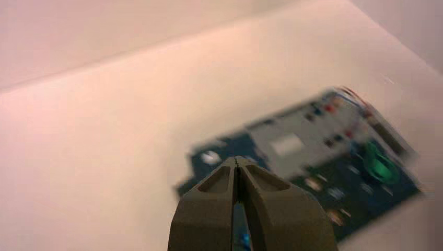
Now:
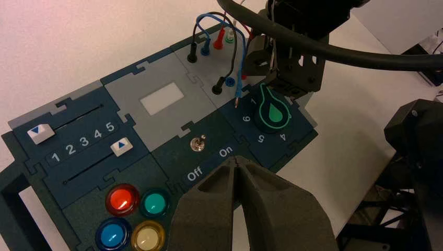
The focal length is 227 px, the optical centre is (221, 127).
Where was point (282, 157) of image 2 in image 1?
[388, 208]
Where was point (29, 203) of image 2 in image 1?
hidden
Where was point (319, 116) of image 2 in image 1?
[421, 180]
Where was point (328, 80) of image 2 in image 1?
[430, 146]
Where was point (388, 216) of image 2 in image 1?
out of view
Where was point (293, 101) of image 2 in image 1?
[397, 160]
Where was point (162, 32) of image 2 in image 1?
[277, 94]
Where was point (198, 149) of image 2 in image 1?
[315, 187]
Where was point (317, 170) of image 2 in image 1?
[422, 234]
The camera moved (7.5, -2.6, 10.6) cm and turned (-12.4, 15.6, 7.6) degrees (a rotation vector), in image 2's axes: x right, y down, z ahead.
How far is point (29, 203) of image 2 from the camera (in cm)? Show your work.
Match in image 1: hidden, so can't triangulate
Depth ≈ 26.8 cm
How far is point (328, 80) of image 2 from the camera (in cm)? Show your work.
Match in image 1: (430, 146)
Lens distortion: small
Corrected for the turn = (430, 146) rotated by (12.4, -15.6, -7.6) degrees = (337, 78)
Parallax in x = 337 − 328 = 9 px, too small to triangulate
Depth ≈ 46.3 cm
